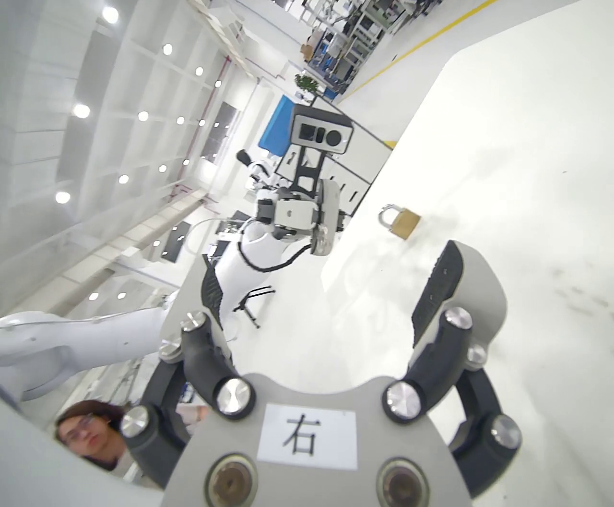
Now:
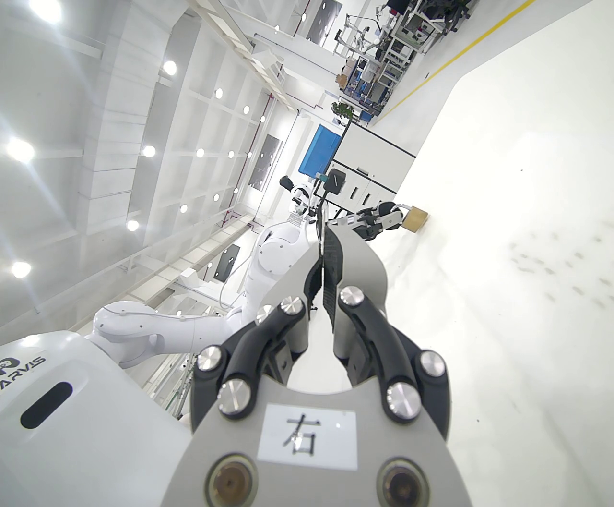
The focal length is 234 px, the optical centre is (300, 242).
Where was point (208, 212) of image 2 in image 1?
[153, 185]
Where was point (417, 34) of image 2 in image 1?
[387, 13]
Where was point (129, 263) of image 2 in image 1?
[60, 241]
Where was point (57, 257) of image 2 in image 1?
out of view
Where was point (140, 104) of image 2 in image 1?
[71, 53]
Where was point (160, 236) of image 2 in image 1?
[96, 210]
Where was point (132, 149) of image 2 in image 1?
[61, 107]
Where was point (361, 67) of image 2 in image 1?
[328, 40]
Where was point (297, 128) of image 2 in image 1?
[256, 98]
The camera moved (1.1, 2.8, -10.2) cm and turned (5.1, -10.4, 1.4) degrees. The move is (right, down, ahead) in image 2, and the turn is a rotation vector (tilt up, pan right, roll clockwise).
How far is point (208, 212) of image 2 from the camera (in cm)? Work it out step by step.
Same point in image 1: (153, 185)
Lens distortion: small
Without the rotation = (153, 185) rotated by (-5.1, 10.4, -1.4) degrees = (208, 213)
Shift in y = 213 - 212 = 1 px, too small to triangulate
Depth ≈ 547.6 cm
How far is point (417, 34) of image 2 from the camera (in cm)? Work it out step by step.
Same point in image 1: (387, 13)
Lens distortion: too large to triangulate
Depth ≈ 338.1 cm
